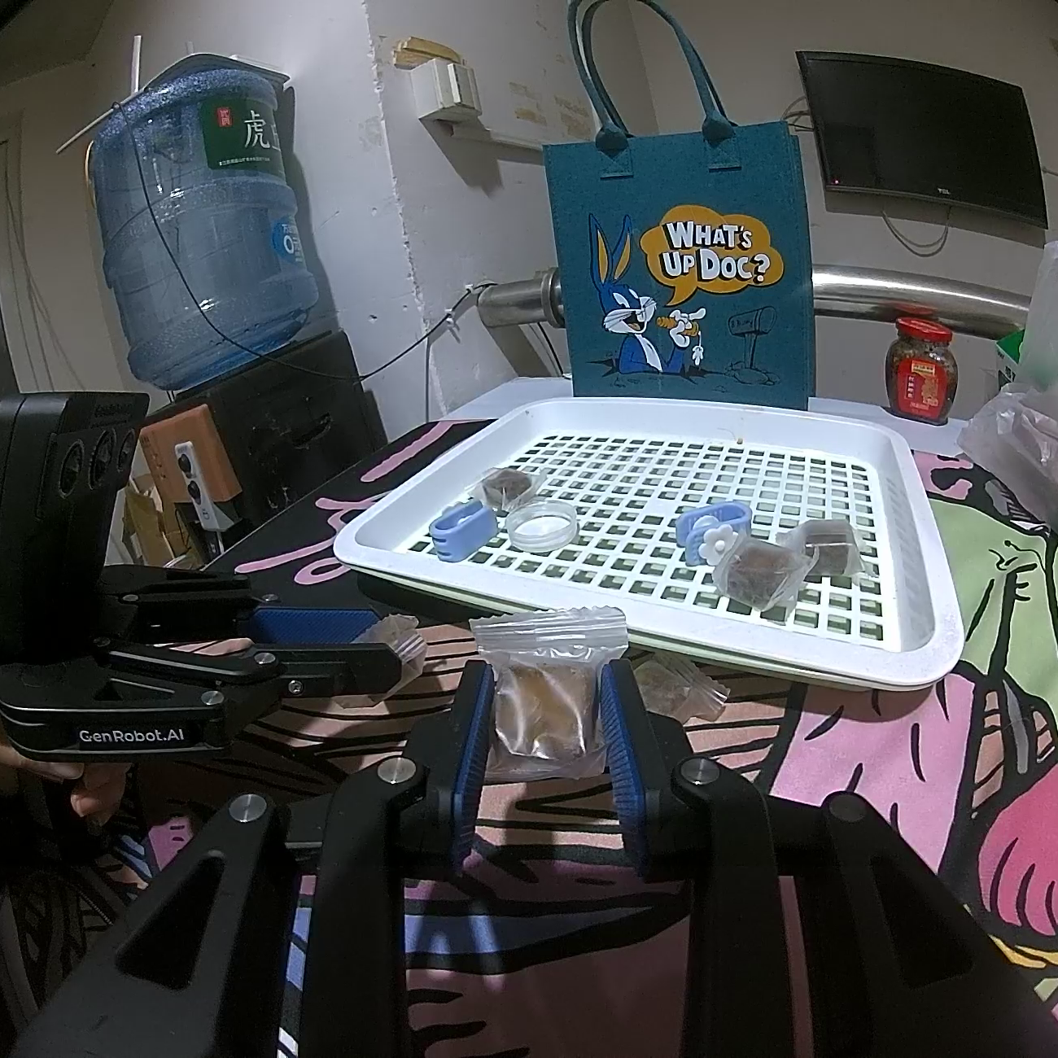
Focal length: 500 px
### From this photo, how wide is the blue clip at 465,526? Tell me briefly.
Something like 3.8 cm.

### Compute the depth of the patterned cloth at 500,953 in camera coordinates. Tell me briefly.
It's 11.3 cm away.

### Tell me: the blue clip at 465,526 or the tray at 631,465, which is nearer the camera? Tell me briefly.
Looks like the blue clip.

### Camera-to-teal tote bag at 682,237 range? Tell me briefly.
The teal tote bag at 682,237 sits about 40.7 cm away.

